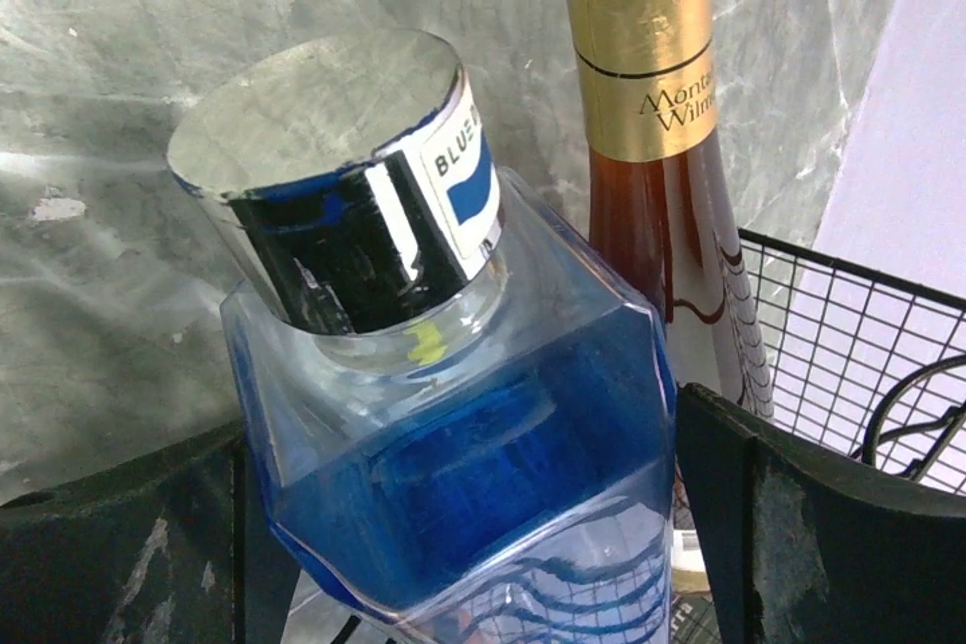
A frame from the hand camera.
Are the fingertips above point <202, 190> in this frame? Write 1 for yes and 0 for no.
0
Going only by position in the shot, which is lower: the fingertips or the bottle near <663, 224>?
the fingertips
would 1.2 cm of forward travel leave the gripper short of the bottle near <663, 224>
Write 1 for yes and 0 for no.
1
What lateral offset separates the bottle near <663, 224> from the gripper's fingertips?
3.9 cm to the right
